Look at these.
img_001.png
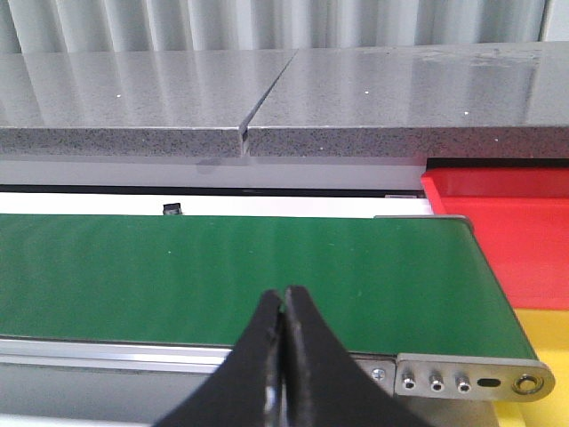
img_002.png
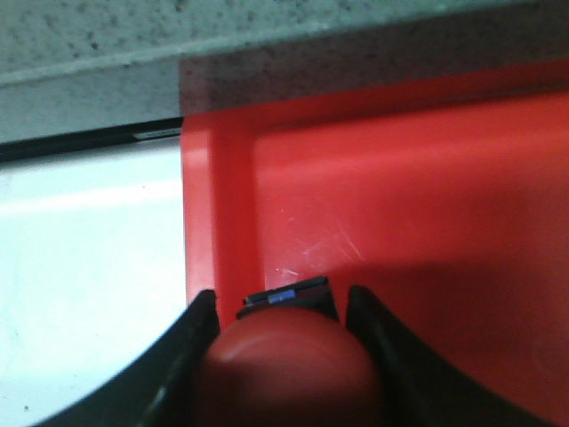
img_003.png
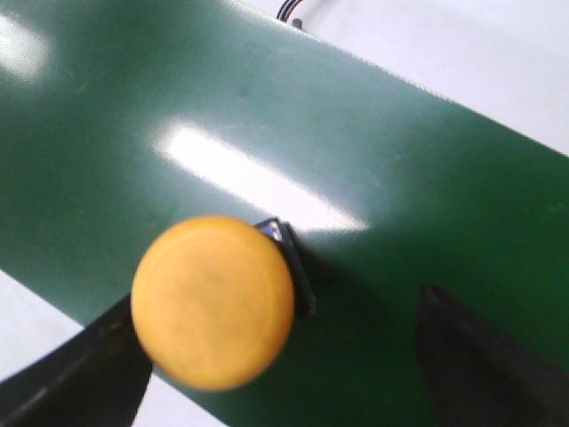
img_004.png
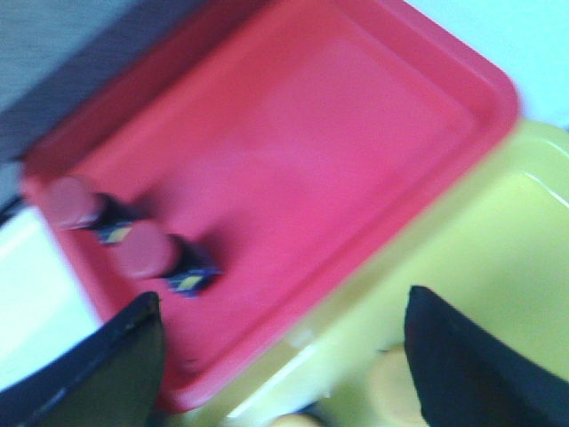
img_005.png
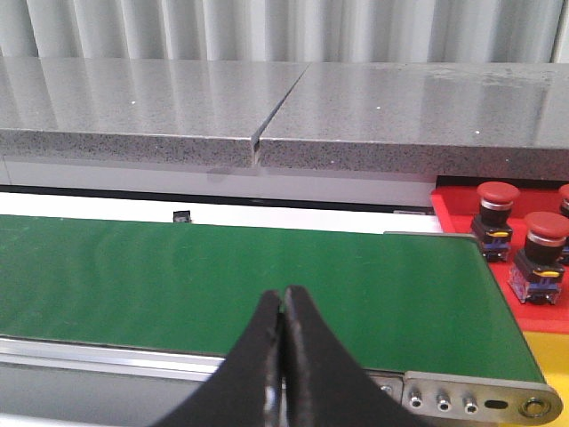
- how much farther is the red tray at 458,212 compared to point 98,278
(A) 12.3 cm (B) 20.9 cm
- B
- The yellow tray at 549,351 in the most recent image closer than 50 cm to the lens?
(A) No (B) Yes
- B
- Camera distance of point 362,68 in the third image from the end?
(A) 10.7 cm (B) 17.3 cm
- B
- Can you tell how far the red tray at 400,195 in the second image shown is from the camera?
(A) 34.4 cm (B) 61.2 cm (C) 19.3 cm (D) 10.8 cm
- C
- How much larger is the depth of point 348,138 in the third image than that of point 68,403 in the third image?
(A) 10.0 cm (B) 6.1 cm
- A
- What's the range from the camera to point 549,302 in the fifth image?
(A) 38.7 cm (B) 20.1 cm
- A
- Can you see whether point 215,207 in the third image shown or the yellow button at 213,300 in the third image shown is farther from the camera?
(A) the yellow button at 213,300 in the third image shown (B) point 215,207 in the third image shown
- B
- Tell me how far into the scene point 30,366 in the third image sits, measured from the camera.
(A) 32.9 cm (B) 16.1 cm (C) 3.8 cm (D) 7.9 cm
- D
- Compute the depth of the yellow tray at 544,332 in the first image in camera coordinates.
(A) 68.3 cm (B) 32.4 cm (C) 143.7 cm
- B
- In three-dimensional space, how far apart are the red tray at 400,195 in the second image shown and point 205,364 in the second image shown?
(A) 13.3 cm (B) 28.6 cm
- A
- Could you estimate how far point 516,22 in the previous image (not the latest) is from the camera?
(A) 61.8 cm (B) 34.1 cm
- B
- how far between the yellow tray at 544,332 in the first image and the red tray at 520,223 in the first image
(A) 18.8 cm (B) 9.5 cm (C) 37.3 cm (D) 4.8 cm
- A
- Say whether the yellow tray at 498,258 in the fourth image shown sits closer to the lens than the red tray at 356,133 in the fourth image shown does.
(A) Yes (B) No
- A
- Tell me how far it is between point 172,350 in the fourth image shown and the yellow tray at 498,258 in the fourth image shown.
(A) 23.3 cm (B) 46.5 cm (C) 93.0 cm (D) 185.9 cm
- A
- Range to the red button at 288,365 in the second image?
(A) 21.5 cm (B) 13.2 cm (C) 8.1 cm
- C
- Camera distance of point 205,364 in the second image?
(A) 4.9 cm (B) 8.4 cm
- B
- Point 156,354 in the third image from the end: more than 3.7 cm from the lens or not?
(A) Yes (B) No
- A
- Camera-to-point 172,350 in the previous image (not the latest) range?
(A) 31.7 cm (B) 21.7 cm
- A
